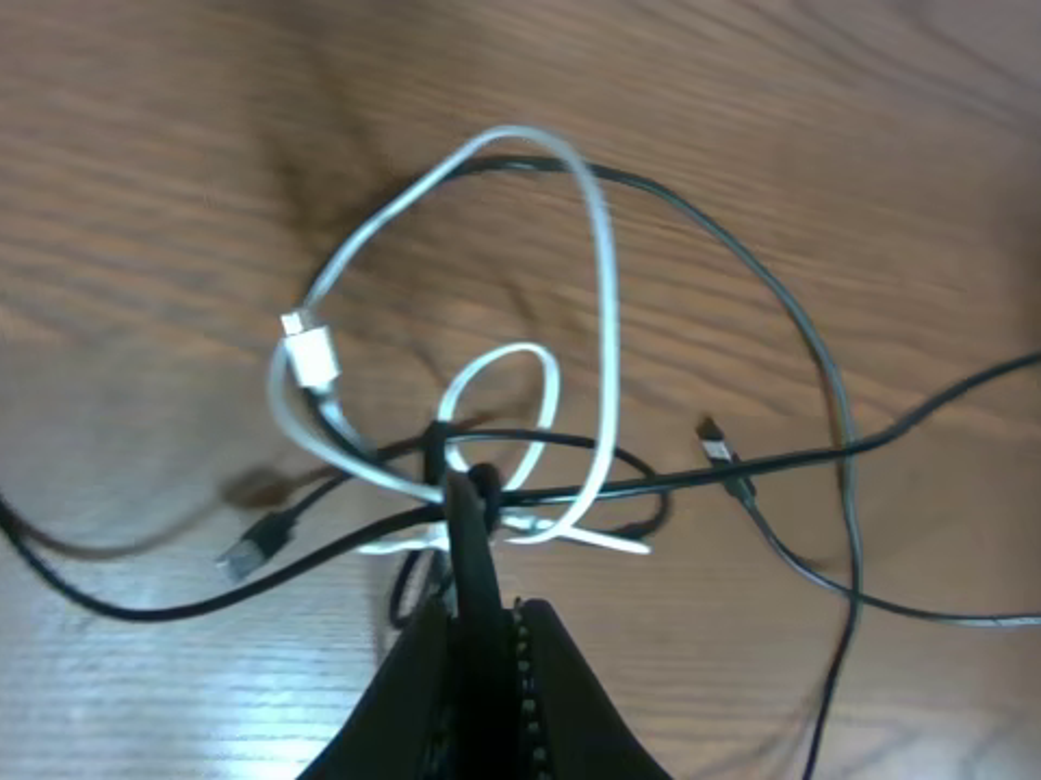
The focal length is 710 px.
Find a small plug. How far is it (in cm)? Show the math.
Position in the image: (261, 540)
Endpoints: (226, 574), (291, 514)
Size in pixels = √((291 − 226)² + (574 − 514)²) = 88 px
Actual size ≈ 3.6 cm
Distance from the camera = focal length × actual size ÷ size in pixels = 710 × 3.6 ÷ 88 = 29.0 cm
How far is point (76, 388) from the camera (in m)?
0.270
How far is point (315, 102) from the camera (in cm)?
29.5
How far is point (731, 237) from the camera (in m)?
0.365
